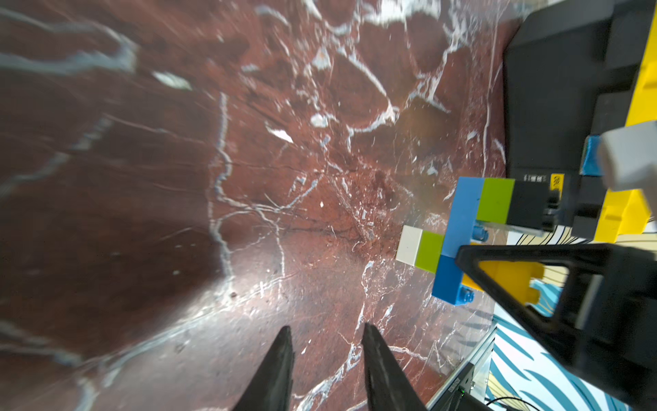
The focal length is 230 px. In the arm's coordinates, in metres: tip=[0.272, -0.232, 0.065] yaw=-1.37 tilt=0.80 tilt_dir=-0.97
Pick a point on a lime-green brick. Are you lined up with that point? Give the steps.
Lime-green brick: pixel (498, 187)
Where the gripper would land if lowered straight down: (268, 288)
Gap right in the picture ≈ 0.157 m
Gap up in the picture ≈ 0.047 m
Picture right, in the arm's axes = (cos(yaw), sin(yaw)) = (cos(-1.37), sin(-1.37)) = (0.199, -0.980)
Picture up, in the arm's axes = (-sin(yaw), cos(yaw)) = (0.980, 0.199)
Move = gap right × picture right + gap up × picture up = 0.157 × (0.199, -0.980) + 0.047 × (0.980, 0.199) = (0.077, -0.145) m
Target = tip + move = (0.272, -0.232) + (0.077, -0.145) = (0.349, -0.377) m
Length of the move = √(0.077² + (-0.145)²) = 0.164 m
Lined up (within 0.02 m)? 0.164 ≥ 0.02, so no
